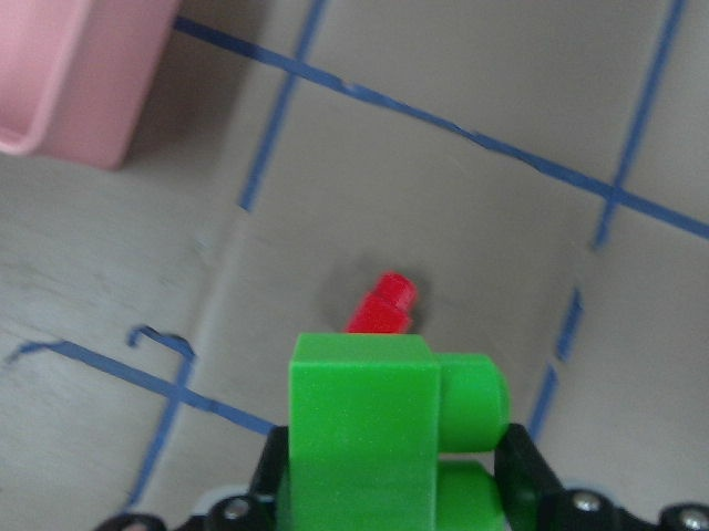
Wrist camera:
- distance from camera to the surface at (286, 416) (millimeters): 357
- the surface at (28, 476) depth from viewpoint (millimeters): 359
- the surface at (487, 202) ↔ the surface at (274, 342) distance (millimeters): 177
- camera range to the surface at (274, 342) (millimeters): 358
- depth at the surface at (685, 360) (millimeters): 355
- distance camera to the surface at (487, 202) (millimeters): 356
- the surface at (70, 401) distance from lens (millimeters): 359
